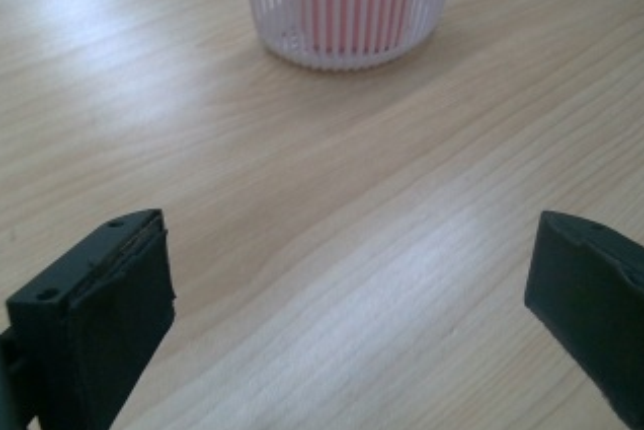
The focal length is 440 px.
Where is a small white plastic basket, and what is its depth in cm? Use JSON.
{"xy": [329, 31], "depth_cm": 24.2}
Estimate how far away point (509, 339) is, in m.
0.177
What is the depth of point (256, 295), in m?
0.187
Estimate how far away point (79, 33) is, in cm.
29.2
